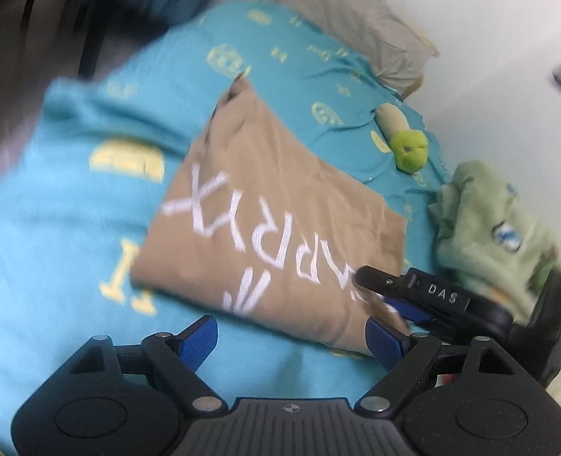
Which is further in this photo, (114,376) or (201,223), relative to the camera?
(201,223)

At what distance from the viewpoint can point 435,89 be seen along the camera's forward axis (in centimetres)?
120.7

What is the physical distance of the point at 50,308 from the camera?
0.136 metres

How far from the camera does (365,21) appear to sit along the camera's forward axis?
0.856 meters

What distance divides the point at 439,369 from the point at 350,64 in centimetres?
94.6

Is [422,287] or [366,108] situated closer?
[422,287]

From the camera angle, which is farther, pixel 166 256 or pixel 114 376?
pixel 166 256

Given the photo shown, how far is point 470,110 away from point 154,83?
1.452m

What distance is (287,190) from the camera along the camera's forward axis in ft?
0.816

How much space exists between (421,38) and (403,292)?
1289 millimetres

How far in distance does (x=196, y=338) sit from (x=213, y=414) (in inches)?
2.53

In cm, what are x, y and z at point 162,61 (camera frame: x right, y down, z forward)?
(-16.5, -23.5, 32.8)

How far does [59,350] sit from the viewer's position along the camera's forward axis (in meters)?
0.127

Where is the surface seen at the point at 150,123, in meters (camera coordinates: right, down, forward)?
(-0.122, -0.100, 0.237)

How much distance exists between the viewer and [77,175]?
0.615 ft

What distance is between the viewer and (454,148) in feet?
3.811

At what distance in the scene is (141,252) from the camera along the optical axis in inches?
6.31

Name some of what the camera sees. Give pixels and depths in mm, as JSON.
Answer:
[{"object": "teal bedsheet", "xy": [51, 222], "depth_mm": 160}, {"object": "grey pillow", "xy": [350, 30], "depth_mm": 878}]
